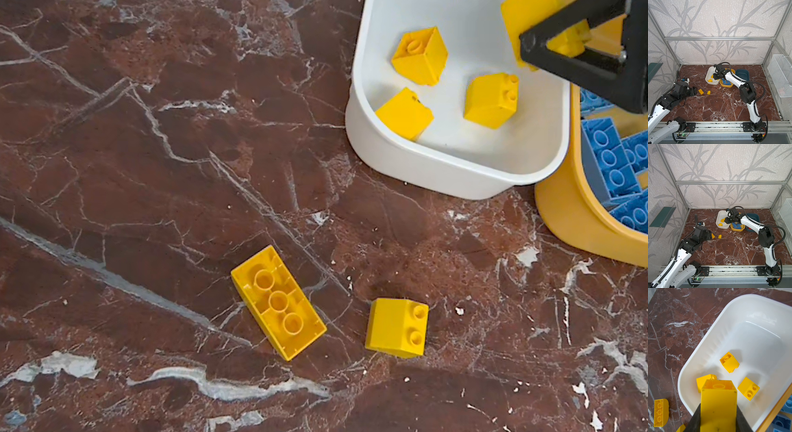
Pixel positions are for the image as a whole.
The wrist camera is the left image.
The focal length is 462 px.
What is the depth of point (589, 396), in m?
0.348
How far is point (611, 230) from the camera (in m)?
0.325
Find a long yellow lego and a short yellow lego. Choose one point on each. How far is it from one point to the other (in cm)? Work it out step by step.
Long yellow lego: at (279, 302), depth ≈ 29.9 cm
Short yellow lego: at (395, 325), depth ≈ 30.5 cm
Gap across the image ≈ 7.7 cm
Depth gap = 30.5 - 29.9 = 0.6 cm
Straight-line distance = √(gap across the image² + depth gap²) = √(7.7² + 0.6²) = 7.7 cm
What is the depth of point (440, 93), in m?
0.398
